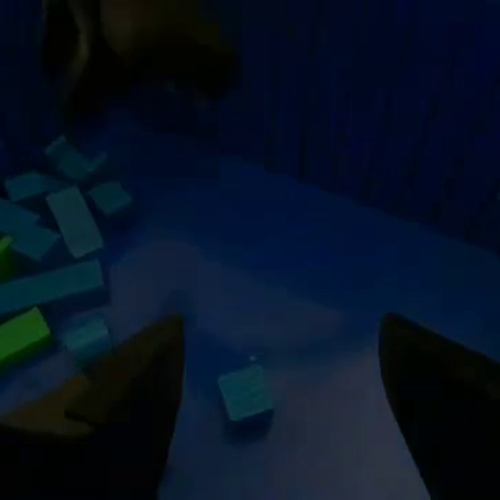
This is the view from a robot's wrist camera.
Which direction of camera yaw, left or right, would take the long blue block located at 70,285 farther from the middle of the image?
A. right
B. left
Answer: A.
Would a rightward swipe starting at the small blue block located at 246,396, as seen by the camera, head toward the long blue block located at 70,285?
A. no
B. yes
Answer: A.
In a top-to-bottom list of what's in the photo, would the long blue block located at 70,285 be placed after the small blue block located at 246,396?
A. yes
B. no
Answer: B.
